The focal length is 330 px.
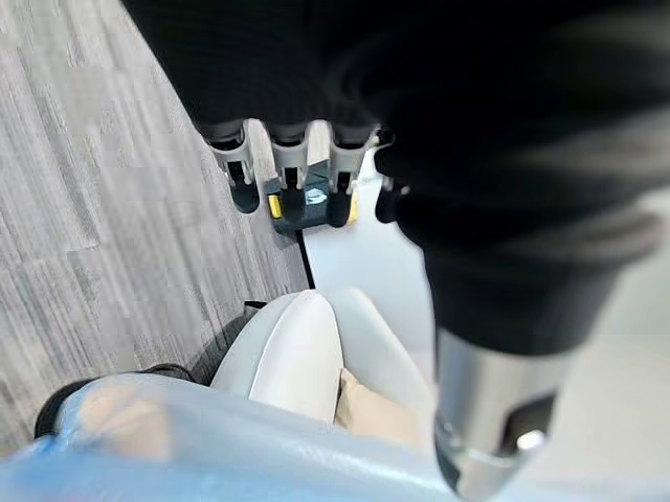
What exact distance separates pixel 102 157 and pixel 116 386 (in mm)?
780

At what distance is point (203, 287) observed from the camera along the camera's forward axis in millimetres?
1005

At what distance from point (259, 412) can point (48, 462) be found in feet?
0.346

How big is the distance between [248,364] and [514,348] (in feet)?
2.826

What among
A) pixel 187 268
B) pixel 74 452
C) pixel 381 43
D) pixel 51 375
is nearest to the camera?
pixel 381 43

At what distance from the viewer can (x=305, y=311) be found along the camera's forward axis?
0.946 metres

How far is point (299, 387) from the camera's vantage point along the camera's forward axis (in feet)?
2.485

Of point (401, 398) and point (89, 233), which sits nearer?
point (89, 233)

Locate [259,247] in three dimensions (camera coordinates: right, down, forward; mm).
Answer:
(-344, -96, 1357)

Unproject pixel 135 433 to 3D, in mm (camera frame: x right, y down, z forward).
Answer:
(-113, 90, 180)

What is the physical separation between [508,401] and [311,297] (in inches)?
37.87

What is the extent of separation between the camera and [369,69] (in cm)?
5.7

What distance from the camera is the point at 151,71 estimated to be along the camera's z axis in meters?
0.958

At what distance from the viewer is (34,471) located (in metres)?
0.160

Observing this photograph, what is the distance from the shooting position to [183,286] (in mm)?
931

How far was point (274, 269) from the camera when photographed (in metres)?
1.456

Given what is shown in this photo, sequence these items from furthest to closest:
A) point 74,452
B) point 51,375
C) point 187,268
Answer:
1. point 187,268
2. point 51,375
3. point 74,452

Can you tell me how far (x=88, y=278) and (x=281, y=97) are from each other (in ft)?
2.634

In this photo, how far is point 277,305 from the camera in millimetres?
1065

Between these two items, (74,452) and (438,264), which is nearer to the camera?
(438,264)

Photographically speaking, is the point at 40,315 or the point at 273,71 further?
the point at 40,315

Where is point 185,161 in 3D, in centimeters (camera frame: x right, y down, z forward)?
(-49.1, -34.3, 103.2)

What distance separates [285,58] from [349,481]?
18.5 cm
